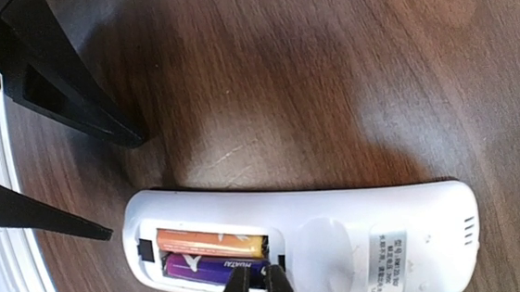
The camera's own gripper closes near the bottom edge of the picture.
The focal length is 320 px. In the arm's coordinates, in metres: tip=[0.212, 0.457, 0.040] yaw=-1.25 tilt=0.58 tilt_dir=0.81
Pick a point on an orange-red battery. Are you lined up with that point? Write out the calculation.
Orange-red battery: pixel (196, 243)
Going straight down, the gripper lands at: (262, 271)
Error right in the image ≈ -0.025 m
Error up in the image ≈ 0.008 m
Image right, in the arm's axes = (cos(yaw), sin(yaw)) = (cos(-1.25), sin(-1.25)) = (0.315, -0.949)
Image up, in the arm's axes = (-sin(yaw), cos(yaw)) = (0.949, 0.315)
Move = error right × image right + error up × image up = -0.025 × (0.315, -0.949) + 0.008 × (0.949, 0.315) = (0.000, 0.026) m
New position = tip + move = (0.212, 0.457) + (0.000, 0.026) = (0.212, 0.483) m
Length of the move = √(0.000² + 0.026²) = 0.026 m
Lined up (within 0.02 m)? 0.026 ≥ 0.02, so no
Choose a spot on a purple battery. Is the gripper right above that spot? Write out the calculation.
Purple battery: pixel (196, 268)
Going straight down, the gripper lands at: (262, 271)
Error right in the image ≈ -0.025 m
Error up in the image ≈ -0.002 m
Image right, in the arm's axes = (cos(yaw), sin(yaw)) = (cos(-1.25), sin(-1.25)) = (0.315, -0.949)
Image up, in the arm's axes = (-sin(yaw), cos(yaw)) = (0.949, 0.315)
Move = error right × image right + error up × image up = -0.025 × (0.315, -0.949) + (-0.002) × (0.949, 0.315) = (-0.010, 0.023) m
New position = tip + move = (0.212, 0.457) + (-0.010, 0.023) = (0.202, 0.480) m
Length of the move = √((-0.010)² + 0.023²) = 0.025 m
Lined up (within 0.02 m)? 0.025 ≥ 0.02, so no
